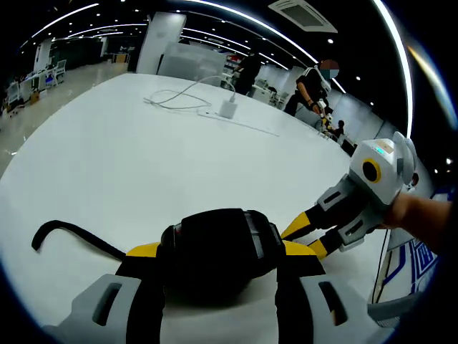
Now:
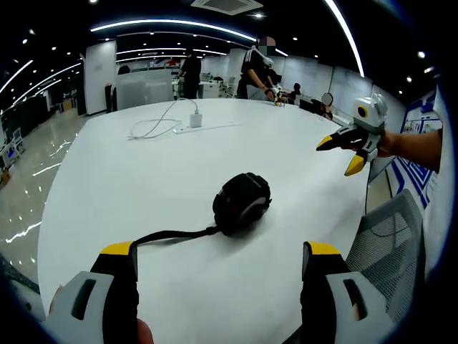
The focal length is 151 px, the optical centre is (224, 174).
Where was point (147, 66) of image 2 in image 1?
[208, 51]
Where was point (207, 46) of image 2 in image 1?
[272, 54]
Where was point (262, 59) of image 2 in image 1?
[320, 80]
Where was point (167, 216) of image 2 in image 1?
[110, 209]
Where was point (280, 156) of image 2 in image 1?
[309, 192]
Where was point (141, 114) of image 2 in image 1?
[175, 85]
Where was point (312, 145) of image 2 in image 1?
hidden
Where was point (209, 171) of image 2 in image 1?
[206, 173]
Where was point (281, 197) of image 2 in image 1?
hidden
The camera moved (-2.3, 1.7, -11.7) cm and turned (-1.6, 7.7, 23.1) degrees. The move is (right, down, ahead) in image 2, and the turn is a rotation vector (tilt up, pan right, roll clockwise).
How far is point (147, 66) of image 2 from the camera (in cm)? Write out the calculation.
Same point in image 1: (208, 51)
Lens distortion: too large to triangulate
Depth: about 478.4 cm
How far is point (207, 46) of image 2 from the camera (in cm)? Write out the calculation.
Same point in image 1: (272, 54)
Lens distortion: too large to triangulate
Depth: about 470.9 cm
